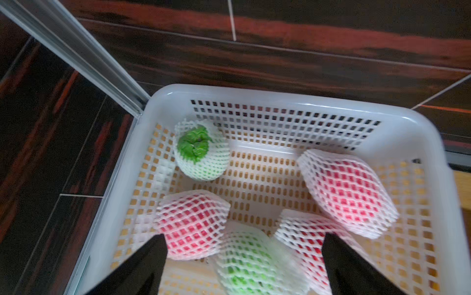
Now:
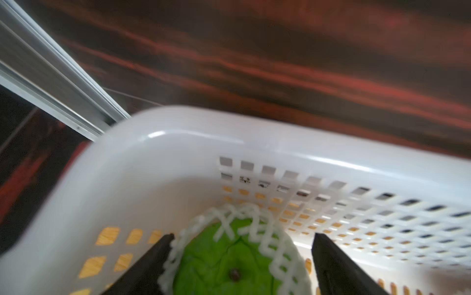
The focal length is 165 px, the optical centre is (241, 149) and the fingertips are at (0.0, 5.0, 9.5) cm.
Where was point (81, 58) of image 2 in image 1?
[126, 67]
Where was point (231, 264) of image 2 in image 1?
[198, 138]
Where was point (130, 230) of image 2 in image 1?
[165, 128]
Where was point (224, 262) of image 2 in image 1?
[196, 137]
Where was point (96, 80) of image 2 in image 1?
[133, 77]
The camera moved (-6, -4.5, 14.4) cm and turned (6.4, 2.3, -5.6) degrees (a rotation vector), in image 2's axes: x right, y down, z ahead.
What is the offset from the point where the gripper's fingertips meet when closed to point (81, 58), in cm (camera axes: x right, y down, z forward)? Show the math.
Match in image 1: (126, 67)
Lens distortion: small
Without the rotation = (126, 67) rotated by (-6.4, -2.3, 5.6) degrees = (130, 76)
Shift in x = 130 - 81 = 49 px
Pixels from centre = 130 - 241 = -111 px
Depth = (focal length · move right - pixels from centre · move ahead) / shift = (165 · (-6) - (-111) · 14.4) / 49 = (-990 - (-1598.4)) / 49 = 608.4 / 49 = 12.4 cm
Right of the camera ≈ -12.1 cm
Down from the camera ≈ -6.4 cm
From the fingertips = (right, down, depth) - fingertips = (-12.1, -6.4, 12.4) - (0.0, 5.0, 9.5) = (-12.1, -11.4, 2.9) cm
Would the fingertips close on that exact spot? no
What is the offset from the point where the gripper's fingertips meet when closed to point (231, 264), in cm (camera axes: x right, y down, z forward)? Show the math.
Match in image 1: (198, 138)
Lens distortion: small, but non-square pixels can throw off triangulation
Estimated depth ≈ 7.7 cm
Right of the camera ≈ -0.5 cm
Down from the camera ≈ 5.0 cm
From the fingertips = (right, down, depth) - fingertips = (-0.5, 5.0, 7.7) - (0.0, 5.0, 9.5) = (-0.5, 0.0, -1.8) cm
Would the fingertips close on that exact spot? yes
